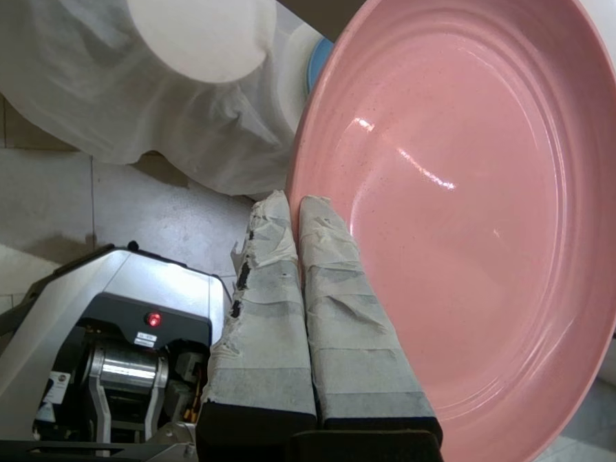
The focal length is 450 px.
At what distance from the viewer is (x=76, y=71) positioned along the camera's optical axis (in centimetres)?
62.4

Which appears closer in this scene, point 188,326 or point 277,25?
point 277,25

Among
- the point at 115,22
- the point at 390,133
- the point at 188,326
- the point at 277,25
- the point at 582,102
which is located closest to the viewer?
the point at 390,133

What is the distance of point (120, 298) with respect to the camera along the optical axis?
2.708 feet

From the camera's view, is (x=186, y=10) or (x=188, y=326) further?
(x=188, y=326)

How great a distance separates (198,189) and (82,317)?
47.6cm

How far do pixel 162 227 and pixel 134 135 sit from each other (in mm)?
401

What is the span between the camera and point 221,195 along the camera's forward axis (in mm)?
1196

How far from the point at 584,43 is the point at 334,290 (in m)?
0.169

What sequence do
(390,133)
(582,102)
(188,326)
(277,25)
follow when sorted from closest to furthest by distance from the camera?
1. (390,133)
2. (582,102)
3. (277,25)
4. (188,326)

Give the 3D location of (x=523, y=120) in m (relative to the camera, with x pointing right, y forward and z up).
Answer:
(0.094, 0.210, 0.049)

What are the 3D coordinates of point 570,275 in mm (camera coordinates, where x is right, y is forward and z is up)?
(123, 224, -21)

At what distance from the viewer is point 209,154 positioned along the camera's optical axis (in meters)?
0.828

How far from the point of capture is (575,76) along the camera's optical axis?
0.672 feet

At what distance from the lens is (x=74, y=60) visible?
24.06 inches

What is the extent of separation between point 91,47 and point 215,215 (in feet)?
2.063

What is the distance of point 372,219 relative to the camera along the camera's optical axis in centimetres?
17.7

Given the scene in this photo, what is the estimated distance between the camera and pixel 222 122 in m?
0.738

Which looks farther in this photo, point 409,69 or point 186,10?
point 186,10

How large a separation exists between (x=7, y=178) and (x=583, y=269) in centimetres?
105.0

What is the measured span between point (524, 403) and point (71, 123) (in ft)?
2.403

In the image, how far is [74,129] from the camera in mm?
705

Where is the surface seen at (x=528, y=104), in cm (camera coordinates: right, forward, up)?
(9.7, 21.0, 5.6)
